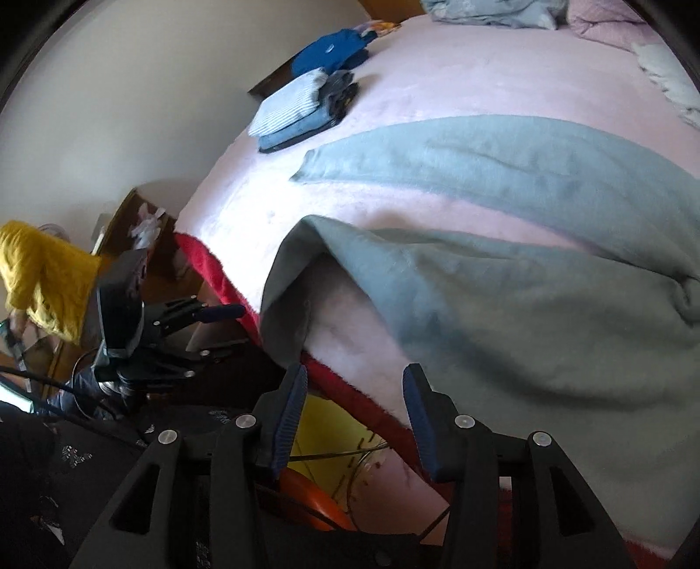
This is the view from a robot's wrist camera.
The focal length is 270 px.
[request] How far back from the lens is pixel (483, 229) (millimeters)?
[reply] 216 mm
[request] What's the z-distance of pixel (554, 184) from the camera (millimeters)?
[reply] 185 mm
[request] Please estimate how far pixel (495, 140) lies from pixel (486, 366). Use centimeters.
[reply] 25.4 cm
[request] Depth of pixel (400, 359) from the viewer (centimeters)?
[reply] 21.6 cm
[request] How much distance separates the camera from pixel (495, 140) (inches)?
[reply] 9.5 in
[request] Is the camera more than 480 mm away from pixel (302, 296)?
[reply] No
